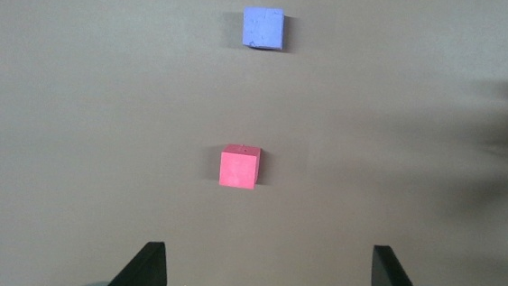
A scan reads the image's pixels row by row starting from the bottom. Which does it reach first, the red-pink cube @ <239, 160> or the block @ <263, 23>? the red-pink cube
Rotate this image 180 degrees: would the block @ <263, 23> then appear higher than the red-pink cube @ <239, 160>? no
